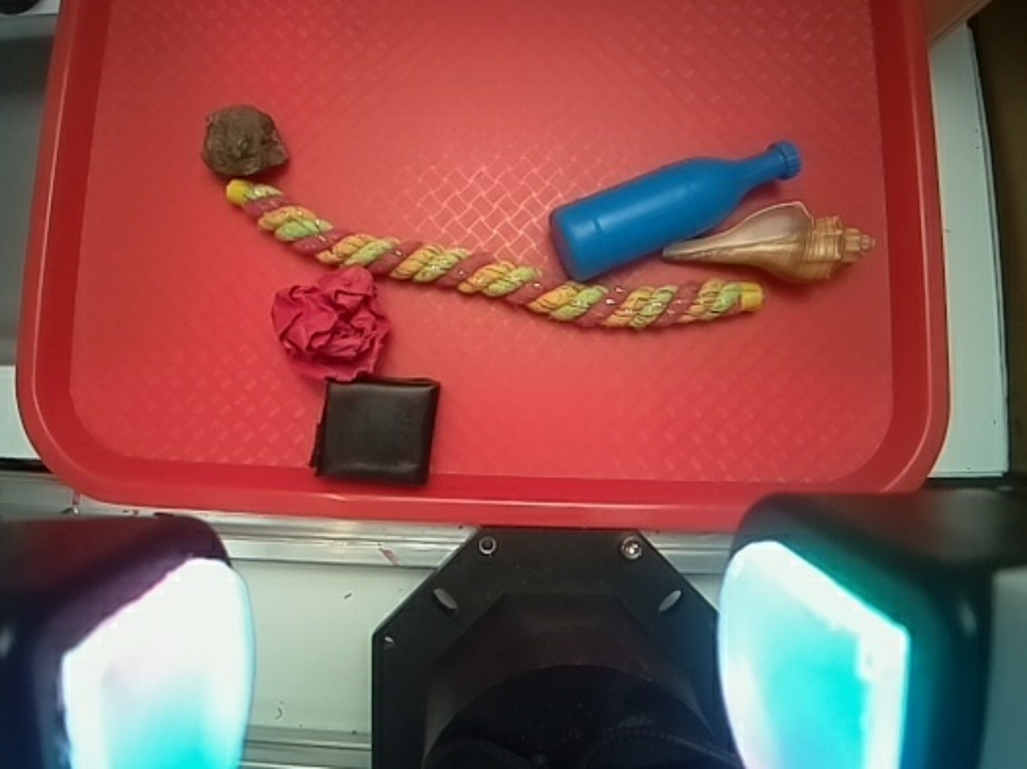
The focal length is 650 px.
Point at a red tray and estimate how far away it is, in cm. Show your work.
Location: (454, 40)
Edge pixels: (37, 183), (938, 211)
Size in the image = √((938 − 37)² + (211 − 183)²) = 901 px
Real size ≈ 41.9 cm
Distance from the camera = focal length × real size ÷ size in the image = 650 × 41.9 ÷ 901 = 30.2 cm
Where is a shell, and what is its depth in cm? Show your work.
Location: (771, 245)
Edge pixels: (765, 271), (776, 205)
Size in the image = √((776 − 765)² + (271 − 205)²) = 67 px
Real size ≈ 3.0 cm
Distance from the camera = focal length × real size ÷ size in the image = 650 × 3.0 ÷ 67 = 29.1 cm
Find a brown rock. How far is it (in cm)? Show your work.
Location: (241, 139)
Edge pixels: (204, 142), (284, 142)
Size in the image = 284 − 204 = 80 px
Real size ≈ 3.7 cm
Distance from the camera = focal length × real size ÷ size in the image = 650 × 3.7 ÷ 80 = 30.1 cm
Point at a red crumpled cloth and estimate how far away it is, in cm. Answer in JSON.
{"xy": [329, 325], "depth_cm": 27.8}
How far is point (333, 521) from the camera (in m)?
0.292
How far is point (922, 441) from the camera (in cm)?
27.2
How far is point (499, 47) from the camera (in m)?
0.311
